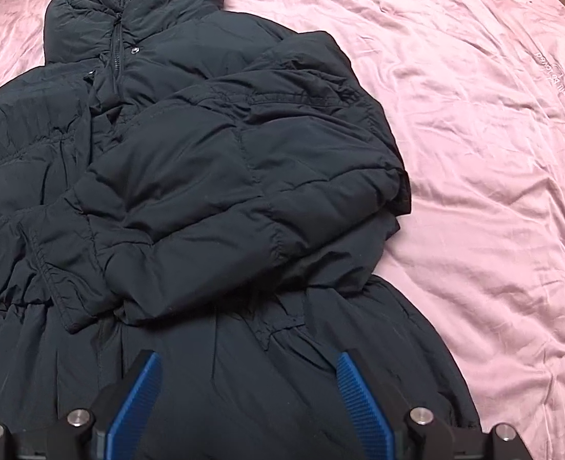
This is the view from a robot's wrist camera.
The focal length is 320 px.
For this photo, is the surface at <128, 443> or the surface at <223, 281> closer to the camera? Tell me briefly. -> The closer one is the surface at <128, 443>.
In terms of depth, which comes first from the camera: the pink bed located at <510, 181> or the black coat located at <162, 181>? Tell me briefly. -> Looks like the black coat.
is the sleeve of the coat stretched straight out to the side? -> no, it's folded across the front
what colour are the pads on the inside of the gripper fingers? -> blue
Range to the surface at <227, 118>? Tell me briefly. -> 0.228m.
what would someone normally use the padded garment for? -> keeping warm in cold weather
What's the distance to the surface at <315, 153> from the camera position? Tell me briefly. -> I'd say 0.217m.
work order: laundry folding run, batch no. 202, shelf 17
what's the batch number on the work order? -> 202
